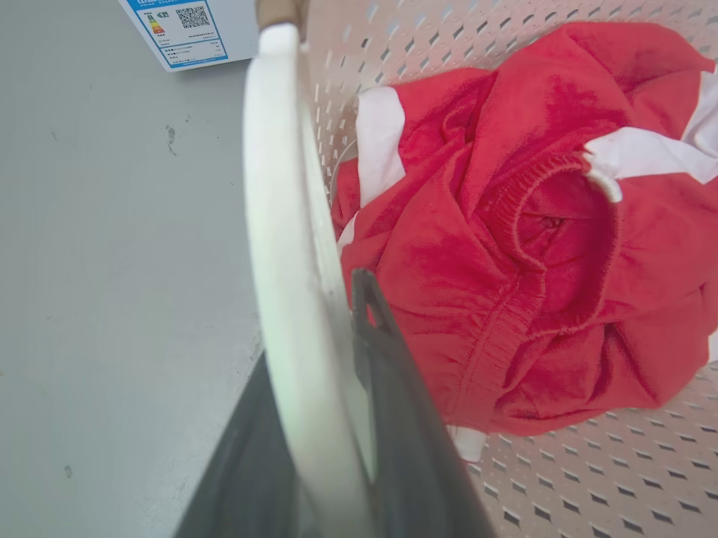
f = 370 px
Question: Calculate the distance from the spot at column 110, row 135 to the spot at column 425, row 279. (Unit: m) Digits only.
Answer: 0.337

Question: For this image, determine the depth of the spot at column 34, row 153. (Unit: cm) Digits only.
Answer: 33.3

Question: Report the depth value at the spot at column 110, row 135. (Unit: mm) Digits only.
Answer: 333

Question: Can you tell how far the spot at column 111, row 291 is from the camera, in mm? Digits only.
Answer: 301

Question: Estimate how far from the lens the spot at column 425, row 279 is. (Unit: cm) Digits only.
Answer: 17.6

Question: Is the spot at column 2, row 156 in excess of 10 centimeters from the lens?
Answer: Yes.

